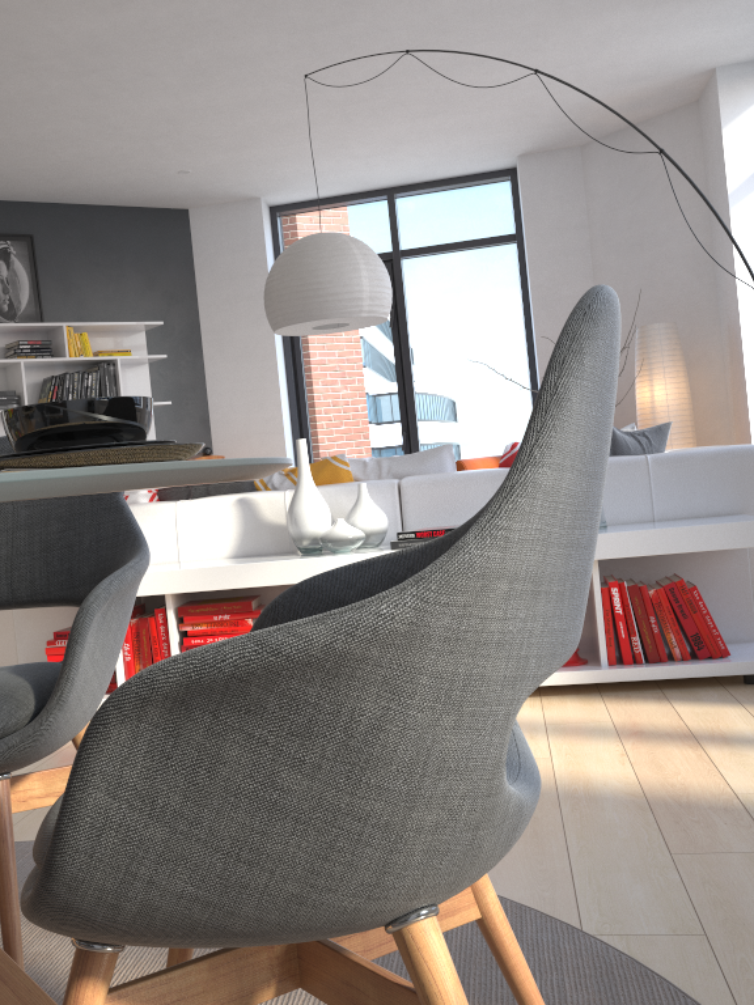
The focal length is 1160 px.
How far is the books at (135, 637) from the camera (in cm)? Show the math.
Endpoints: (135, 605), (138, 672)
Actual span ≈ 23.9 cm
Apparent span = sqrt((138 - 135)^2 + (672 - 605)^2) = 67 px
Distance from the camera = focal length * actual span / apparent span = 1160 * 23.9 / 67 = 413.8 cm
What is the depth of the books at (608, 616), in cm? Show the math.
Endpoints: (603, 577), (613, 665)
Actual span ≈ 28.3 cm
Apparent span = sqrt((613 - 603)^2 + (665 - 577)^2) = 89 px
Distance from the camera = focal length * actual span / apparent span = 1160 * 28.3 / 89 = 368.9 cm
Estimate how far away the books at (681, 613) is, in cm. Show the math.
Endpoints: (664, 577), (705, 659)
Actual span ≈ 28.8 cm
Apparent span = sqrt((705 - 664)^2 + (659 - 577)^2) = 92 px
Distance from the camera = focal length * actual span / apparent span = 1160 * 28.8 / 92 = 363.1 cm
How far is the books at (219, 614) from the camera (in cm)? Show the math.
Endpoints: (174, 614), (262, 608)
Actual span ≈ 30.5 cm
Apparent span = sqrt((262 - 174)^2 + (614 - 608)^2) = 88 px
Distance from the camera = focal length * actual span / apparent span = 1160 * 30.5 / 88 = 402.0 cm
